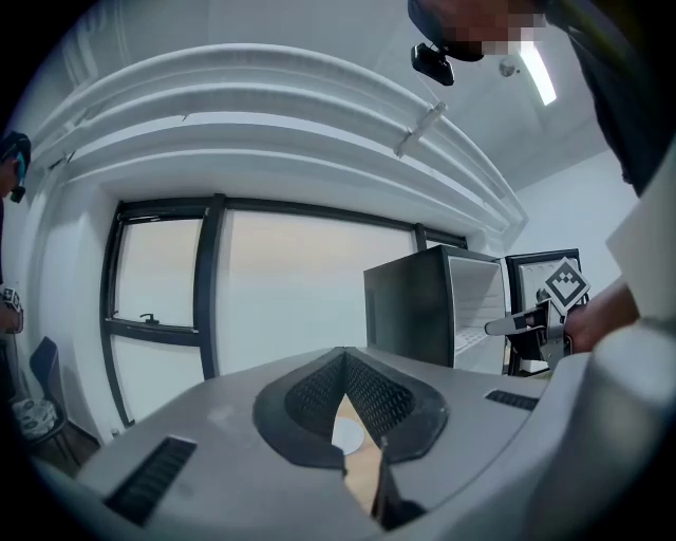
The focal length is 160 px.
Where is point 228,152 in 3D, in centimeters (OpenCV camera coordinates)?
(-63.3, -66.5, 67.0)

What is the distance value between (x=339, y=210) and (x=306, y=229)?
298 mm

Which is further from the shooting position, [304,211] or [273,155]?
[304,211]

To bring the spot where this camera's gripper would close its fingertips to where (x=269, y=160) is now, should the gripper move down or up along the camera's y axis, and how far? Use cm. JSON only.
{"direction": "up", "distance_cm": 67.6}

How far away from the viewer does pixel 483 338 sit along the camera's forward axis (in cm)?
38.3

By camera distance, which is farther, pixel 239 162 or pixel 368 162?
pixel 368 162

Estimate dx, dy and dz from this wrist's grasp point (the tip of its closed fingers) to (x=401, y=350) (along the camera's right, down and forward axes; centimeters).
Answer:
(15.8, 16.5, 28.3)

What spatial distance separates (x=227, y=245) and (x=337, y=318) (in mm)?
861

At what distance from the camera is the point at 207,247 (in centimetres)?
76.8

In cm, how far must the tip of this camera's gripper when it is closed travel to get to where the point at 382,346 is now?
43.0

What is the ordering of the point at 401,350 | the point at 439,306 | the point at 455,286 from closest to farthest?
1. the point at 439,306
2. the point at 401,350
3. the point at 455,286

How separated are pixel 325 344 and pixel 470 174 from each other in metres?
1.72

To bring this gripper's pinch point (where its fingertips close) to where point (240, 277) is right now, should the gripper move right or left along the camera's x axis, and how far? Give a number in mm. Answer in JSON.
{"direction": "left", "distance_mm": 624}

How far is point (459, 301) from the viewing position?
1.909 ft

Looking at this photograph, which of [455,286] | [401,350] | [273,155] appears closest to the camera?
[401,350]

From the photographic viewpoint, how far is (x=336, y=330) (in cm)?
102.2

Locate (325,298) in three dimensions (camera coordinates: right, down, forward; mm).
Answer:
(-99, 188, 1042)

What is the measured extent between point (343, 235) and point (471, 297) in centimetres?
91.0

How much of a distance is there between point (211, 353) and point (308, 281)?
0.72 metres

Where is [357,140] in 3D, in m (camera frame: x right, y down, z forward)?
(0.100, -0.780, 0.799)

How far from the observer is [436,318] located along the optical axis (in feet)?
0.99

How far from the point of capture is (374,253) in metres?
1.26

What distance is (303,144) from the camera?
31.28 inches

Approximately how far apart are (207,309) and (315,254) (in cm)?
74.2

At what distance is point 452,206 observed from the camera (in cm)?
134.0

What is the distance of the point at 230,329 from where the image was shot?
808mm

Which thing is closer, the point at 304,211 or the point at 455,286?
the point at 455,286
